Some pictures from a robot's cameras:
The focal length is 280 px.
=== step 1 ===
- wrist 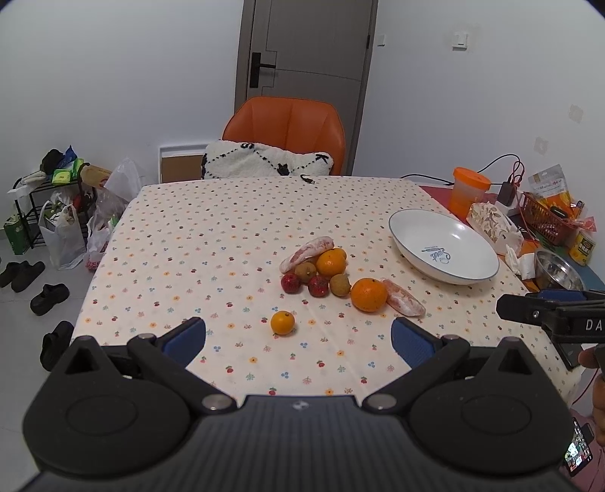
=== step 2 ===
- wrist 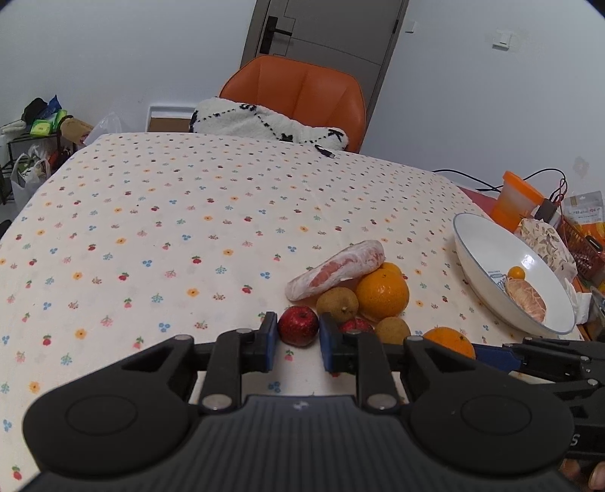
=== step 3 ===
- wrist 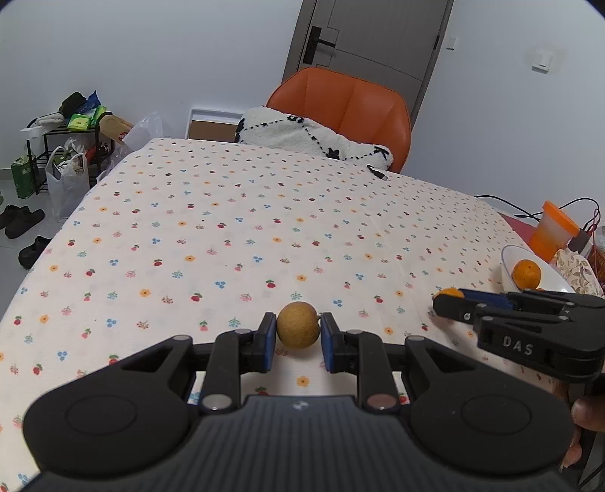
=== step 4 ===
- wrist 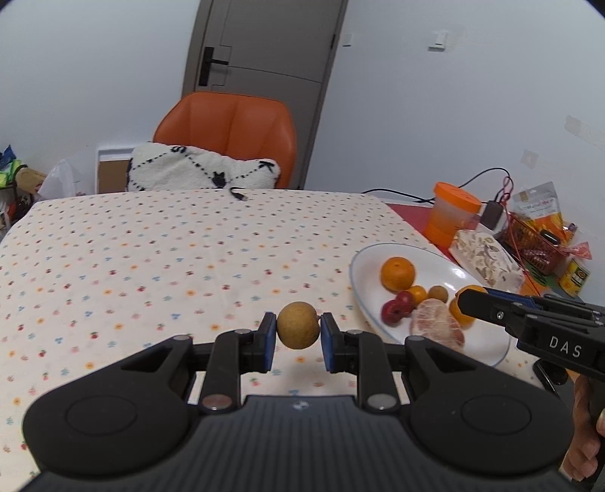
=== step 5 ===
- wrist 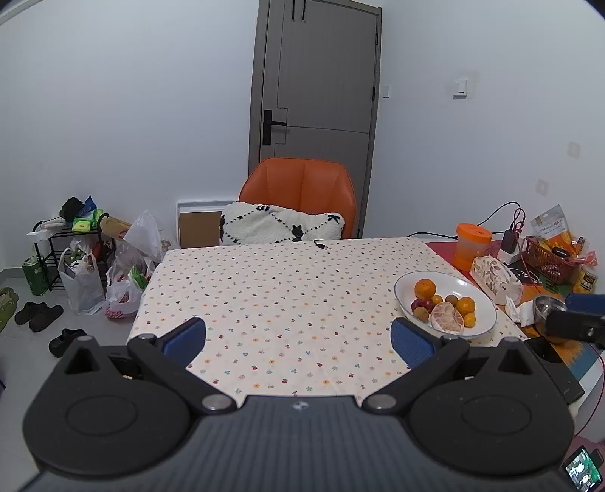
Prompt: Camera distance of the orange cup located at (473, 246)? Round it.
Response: 0.62 m

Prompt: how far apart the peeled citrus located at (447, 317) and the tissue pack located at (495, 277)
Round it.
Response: 0.21 m

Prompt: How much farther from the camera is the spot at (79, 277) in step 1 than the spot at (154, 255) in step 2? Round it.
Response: 1.11 m

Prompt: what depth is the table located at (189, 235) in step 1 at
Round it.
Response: 0.42 m

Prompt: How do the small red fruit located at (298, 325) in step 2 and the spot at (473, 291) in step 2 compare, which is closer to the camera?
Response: the small red fruit located at (298, 325) in step 2

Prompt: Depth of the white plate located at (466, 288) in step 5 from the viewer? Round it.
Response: 0.50 m

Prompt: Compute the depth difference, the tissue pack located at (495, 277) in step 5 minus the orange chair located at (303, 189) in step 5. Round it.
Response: -0.66 m

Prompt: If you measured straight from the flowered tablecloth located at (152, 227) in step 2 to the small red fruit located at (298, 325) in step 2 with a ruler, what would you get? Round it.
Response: 0.15 m

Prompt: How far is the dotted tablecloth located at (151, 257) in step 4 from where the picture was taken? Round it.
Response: 0.29 m

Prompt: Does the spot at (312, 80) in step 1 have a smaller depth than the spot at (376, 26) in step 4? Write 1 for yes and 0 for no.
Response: 0

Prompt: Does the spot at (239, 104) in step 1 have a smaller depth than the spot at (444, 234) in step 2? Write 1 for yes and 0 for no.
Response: 0

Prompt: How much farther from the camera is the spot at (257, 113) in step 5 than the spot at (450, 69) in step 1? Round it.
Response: 0.65 m

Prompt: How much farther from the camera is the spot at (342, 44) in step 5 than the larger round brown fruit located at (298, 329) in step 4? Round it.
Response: 1.39 m

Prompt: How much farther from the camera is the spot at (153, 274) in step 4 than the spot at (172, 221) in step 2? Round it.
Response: 0.04 m

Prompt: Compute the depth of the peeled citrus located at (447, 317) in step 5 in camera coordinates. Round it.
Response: 0.42 m

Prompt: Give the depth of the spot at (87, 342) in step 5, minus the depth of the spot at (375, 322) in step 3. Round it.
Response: -0.13 m

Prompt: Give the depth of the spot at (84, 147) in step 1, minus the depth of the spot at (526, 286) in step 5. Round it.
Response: 0.77 m

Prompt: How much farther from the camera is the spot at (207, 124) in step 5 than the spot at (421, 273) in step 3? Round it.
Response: 1.32 m

